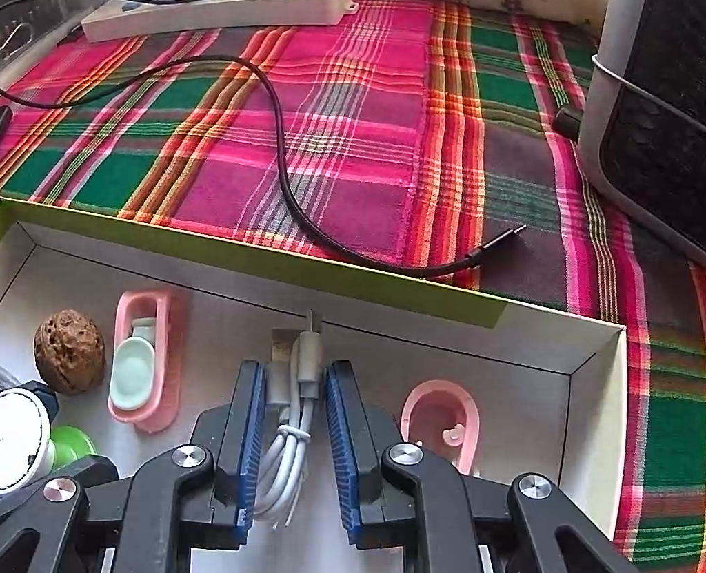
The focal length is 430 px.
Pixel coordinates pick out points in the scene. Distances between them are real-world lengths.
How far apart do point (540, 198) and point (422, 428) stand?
0.395 ft

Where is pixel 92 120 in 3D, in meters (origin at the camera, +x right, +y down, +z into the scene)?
(-0.164, -0.107, 0.220)

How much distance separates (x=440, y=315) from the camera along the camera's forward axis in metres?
0.119

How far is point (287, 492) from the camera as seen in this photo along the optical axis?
0.357 ft

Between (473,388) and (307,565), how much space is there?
0.073 metres

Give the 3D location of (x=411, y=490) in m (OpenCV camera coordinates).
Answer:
(0.012, 0.039, 0.075)

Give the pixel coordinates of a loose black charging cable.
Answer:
(280, 164)

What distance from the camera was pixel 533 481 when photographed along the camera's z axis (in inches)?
2.83

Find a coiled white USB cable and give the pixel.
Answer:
(291, 426)

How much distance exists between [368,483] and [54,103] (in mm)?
324

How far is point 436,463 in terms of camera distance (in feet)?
0.261

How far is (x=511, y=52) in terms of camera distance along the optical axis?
0.252 metres

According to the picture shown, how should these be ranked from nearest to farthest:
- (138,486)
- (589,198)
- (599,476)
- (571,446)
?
(138,486) < (599,476) < (571,446) < (589,198)

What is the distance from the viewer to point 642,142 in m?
0.135

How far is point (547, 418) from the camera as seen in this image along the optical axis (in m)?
0.122

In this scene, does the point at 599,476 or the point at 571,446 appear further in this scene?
the point at 571,446

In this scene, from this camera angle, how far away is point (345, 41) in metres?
0.257

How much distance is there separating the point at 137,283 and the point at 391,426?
4.48 inches
